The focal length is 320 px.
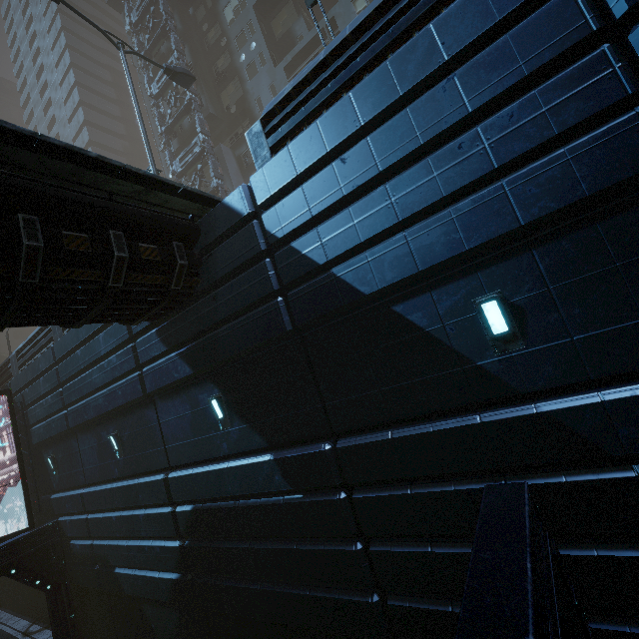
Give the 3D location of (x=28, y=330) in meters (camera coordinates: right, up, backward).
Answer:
(-48.96, -1.93, -53.75)

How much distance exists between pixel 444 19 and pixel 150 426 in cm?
1188

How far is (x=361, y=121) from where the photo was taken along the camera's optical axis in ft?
18.5

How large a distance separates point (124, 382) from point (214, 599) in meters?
6.65

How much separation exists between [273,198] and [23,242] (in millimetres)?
4303

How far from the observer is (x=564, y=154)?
4.18m

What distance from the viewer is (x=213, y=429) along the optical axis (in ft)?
27.6

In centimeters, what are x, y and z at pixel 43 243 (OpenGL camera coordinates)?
(-459, 127, -532)

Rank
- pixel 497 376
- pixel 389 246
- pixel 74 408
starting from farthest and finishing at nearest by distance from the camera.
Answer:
pixel 74 408
pixel 389 246
pixel 497 376

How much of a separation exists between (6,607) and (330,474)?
26.6 m

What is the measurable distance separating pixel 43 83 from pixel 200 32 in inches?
1400

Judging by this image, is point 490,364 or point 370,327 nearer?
point 490,364

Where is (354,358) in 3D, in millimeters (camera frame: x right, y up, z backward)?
(681, -758, -6141)

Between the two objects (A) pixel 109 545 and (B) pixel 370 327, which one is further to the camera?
(A) pixel 109 545

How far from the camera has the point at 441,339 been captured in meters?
5.29

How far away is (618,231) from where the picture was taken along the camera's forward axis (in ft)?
13.4

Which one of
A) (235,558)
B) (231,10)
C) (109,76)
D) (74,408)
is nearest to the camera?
(235,558)

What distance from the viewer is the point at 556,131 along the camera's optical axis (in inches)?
166

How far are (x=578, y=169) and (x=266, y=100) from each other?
26823 millimetres

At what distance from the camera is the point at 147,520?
992cm

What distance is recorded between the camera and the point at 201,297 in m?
8.38

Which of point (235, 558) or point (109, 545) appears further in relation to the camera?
point (109, 545)

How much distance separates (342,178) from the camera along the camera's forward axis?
5.89 meters
